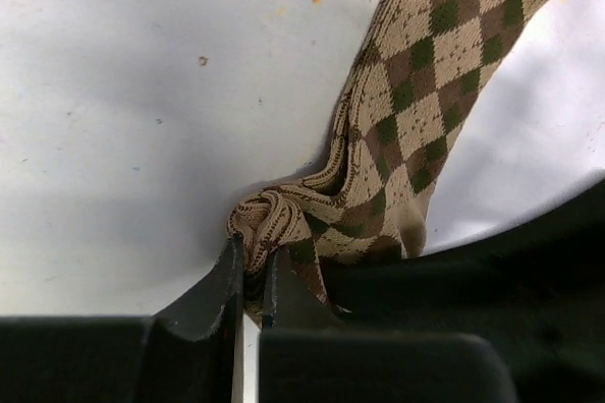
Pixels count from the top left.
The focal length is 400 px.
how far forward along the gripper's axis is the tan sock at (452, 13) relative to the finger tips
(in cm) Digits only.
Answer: 7.4
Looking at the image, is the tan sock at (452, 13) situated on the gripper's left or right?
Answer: right
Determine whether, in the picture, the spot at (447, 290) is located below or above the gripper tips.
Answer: below
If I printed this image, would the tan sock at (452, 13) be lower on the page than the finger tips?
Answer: no
